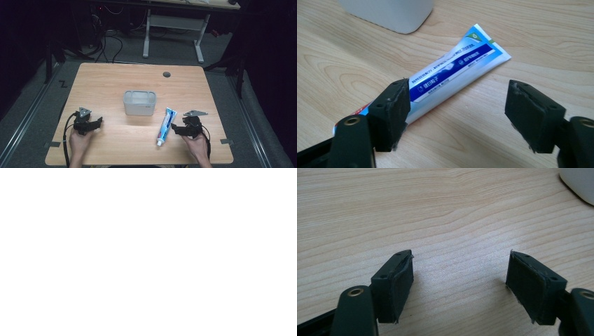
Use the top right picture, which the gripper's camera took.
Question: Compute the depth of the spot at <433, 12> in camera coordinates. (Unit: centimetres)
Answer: Depth: 22.1 cm.

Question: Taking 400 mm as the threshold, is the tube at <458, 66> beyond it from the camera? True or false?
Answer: False

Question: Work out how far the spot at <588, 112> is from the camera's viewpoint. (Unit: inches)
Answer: The depth is 5.7 in.

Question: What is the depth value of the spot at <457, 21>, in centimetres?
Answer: Depth: 20.9 cm.

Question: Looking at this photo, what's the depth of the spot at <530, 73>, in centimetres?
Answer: Maybe 16.6 cm.

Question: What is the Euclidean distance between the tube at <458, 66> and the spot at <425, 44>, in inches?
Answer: Best guess: 2.7 in.

